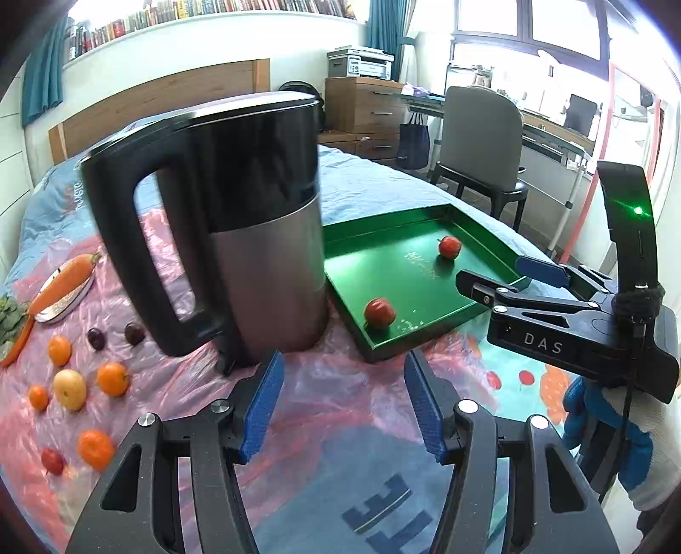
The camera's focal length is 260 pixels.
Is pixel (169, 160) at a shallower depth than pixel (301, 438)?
yes
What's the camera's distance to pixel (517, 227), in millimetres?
~1263 mm
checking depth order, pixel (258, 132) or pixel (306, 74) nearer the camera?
pixel (258, 132)
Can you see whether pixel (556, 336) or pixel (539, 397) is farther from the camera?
pixel (539, 397)
